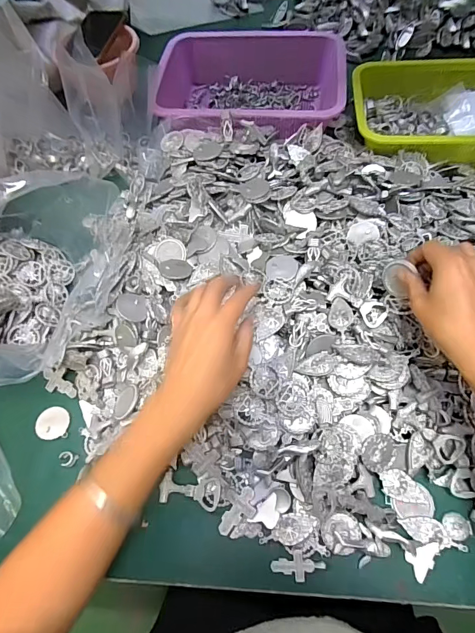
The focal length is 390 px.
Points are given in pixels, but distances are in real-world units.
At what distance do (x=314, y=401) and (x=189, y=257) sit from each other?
0.721ft

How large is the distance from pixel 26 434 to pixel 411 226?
0.498 metres

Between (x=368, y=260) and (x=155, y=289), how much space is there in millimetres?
249

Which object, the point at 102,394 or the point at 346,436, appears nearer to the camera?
the point at 346,436

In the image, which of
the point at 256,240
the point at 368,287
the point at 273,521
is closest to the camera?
the point at 273,521

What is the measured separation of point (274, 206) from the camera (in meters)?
0.499

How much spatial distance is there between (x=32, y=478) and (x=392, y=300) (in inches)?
16.65

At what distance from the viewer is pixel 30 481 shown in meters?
0.408

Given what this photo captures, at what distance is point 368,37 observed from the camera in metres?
0.750

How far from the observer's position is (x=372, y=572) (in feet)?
1.168

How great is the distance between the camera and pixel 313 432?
0.387 meters

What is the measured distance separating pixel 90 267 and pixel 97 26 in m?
0.556

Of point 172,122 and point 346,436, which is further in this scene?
point 172,122

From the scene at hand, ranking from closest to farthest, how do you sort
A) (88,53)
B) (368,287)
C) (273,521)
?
(273,521) < (368,287) < (88,53)

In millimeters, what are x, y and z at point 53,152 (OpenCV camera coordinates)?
(-296, -263, 623)

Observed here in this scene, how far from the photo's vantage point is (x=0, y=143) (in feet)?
1.925

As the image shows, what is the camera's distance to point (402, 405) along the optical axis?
1.272 feet

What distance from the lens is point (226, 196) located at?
0.518m

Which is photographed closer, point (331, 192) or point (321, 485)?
point (321, 485)

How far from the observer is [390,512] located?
372 mm

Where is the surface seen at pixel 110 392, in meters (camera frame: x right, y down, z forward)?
(-0.146, 0.087, 0.446)

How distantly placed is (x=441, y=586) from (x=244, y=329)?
287 millimetres

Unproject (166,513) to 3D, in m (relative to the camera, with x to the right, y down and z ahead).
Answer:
(-0.072, 0.198, 0.389)
